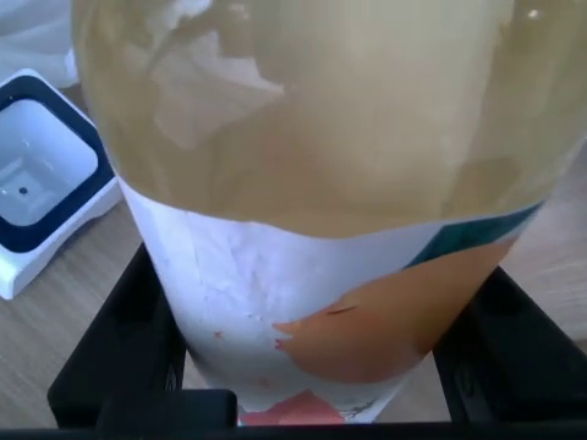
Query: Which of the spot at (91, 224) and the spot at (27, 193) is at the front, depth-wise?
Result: The spot at (27, 193) is the nearer one.
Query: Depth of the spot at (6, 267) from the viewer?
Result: About 218mm.
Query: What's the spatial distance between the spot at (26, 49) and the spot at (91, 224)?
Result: I get 134mm.
